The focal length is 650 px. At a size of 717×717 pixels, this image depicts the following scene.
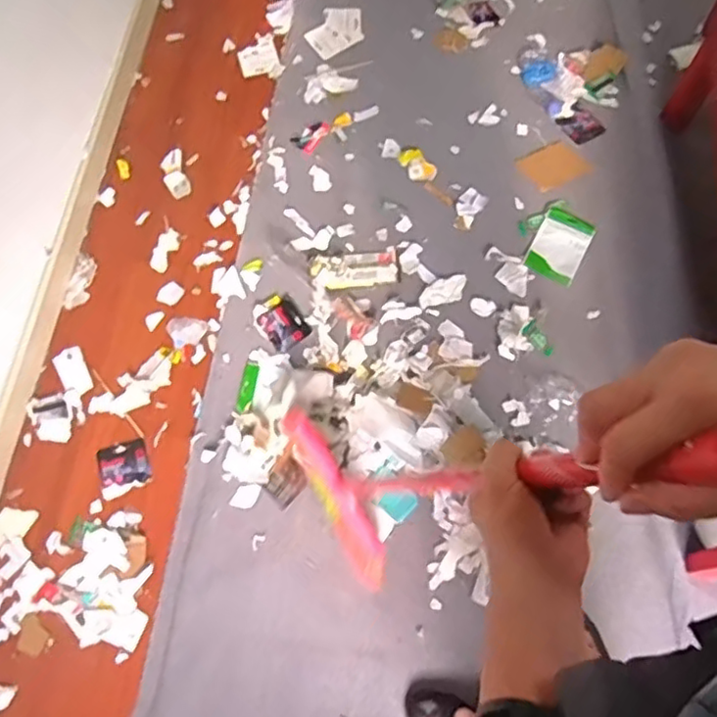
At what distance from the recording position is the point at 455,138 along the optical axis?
67.02 inches

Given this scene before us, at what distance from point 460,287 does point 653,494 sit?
1.253 m

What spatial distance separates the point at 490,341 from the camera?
57.89 inches

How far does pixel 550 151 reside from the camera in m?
1.671

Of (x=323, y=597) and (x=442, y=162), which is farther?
(x=442, y=162)

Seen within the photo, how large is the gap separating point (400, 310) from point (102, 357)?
0.679 meters

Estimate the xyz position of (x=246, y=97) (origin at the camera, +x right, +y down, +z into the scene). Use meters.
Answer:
(-0.306, -0.711, 1.766)

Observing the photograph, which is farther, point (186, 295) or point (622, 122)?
point (622, 122)

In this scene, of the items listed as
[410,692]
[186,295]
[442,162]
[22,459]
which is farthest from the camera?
[442,162]

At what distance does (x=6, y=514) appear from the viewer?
132.3cm

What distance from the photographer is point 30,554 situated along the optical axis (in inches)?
51.07

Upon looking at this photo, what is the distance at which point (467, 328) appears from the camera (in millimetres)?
1487

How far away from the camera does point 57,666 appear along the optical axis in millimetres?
1222

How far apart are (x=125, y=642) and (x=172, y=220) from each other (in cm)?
95.1

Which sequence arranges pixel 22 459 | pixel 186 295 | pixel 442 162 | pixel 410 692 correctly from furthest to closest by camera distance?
pixel 442 162 > pixel 186 295 > pixel 22 459 > pixel 410 692

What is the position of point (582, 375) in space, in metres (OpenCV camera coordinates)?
(0.498, 0.038, 1.439)

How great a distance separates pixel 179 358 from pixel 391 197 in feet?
2.150

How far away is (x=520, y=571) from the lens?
397mm

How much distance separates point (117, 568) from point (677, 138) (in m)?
1.686

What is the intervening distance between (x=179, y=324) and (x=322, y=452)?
0.482 metres

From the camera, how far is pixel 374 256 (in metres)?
1.564

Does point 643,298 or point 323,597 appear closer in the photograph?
point 323,597

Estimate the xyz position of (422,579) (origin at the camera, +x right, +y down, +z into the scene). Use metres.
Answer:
(0.128, 0.440, 1.287)
